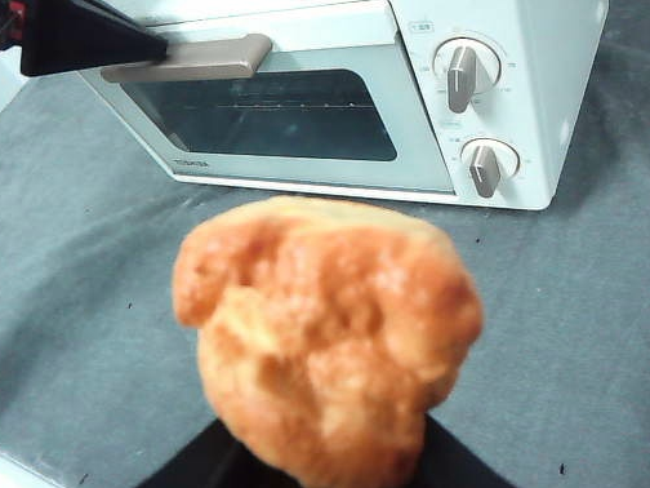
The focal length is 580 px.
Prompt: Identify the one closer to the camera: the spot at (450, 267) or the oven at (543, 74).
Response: The spot at (450, 267)

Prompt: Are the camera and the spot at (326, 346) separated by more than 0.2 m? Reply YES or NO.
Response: NO

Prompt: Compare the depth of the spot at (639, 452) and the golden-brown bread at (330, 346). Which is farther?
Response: The spot at (639, 452)

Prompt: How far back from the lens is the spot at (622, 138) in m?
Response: 0.439 m

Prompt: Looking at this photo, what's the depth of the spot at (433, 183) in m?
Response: 0.428 m

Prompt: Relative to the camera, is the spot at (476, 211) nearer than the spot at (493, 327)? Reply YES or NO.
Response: NO

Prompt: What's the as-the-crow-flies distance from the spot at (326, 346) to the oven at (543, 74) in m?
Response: 0.296 m

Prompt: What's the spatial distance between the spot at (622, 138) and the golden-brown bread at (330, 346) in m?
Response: 0.428 m

